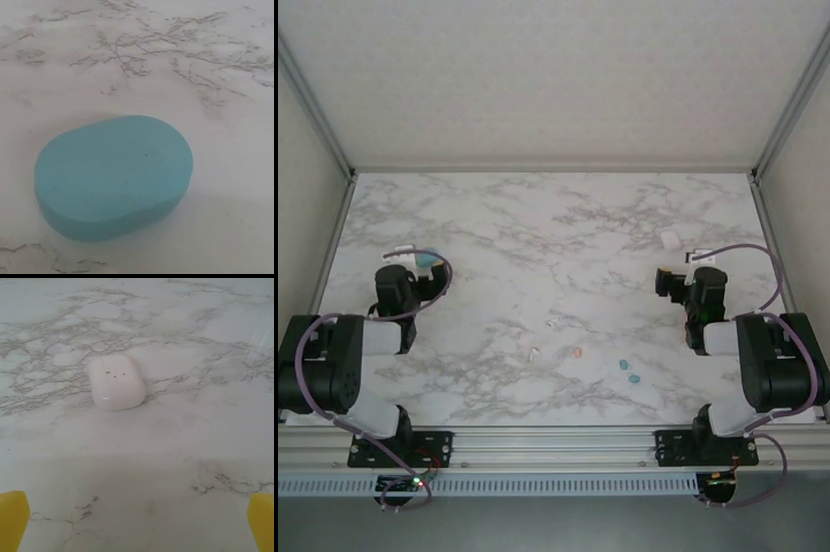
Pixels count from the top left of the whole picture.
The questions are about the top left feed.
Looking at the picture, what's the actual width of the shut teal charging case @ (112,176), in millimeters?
60 millimeters, roughly.

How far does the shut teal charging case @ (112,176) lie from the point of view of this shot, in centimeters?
It's 15.4 centimeters away.

